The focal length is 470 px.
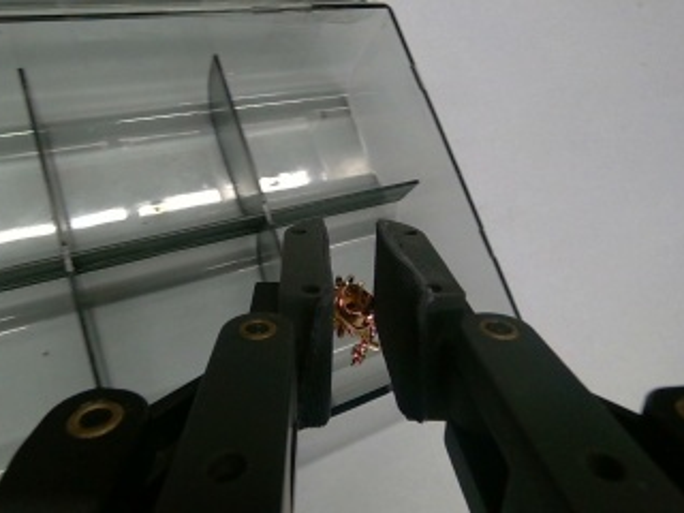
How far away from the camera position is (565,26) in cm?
27.3

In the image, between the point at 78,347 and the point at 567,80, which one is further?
the point at 567,80

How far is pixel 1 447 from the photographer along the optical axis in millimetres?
123

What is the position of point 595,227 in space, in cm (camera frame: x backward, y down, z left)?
(-23.5, -1.4, -12.5)

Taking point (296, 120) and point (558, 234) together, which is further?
point (558, 234)

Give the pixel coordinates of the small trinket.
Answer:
[353, 311]

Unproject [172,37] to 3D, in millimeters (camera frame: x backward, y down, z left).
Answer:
(-142, -69, 53)

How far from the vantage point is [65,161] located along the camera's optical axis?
149 mm

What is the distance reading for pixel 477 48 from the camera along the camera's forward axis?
23.9 centimetres

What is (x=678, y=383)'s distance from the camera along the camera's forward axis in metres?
0.227

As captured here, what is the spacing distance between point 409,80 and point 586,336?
0.140m

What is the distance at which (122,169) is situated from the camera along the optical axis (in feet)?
0.511

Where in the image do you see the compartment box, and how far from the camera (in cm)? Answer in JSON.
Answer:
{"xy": [187, 161], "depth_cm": 16.5}

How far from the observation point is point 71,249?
14.3cm

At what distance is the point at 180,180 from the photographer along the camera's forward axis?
162 mm

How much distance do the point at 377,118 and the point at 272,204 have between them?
0.176 feet

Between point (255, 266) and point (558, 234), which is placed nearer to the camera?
point (255, 266)

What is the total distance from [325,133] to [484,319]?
5.17 inches

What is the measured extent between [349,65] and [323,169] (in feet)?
0.147
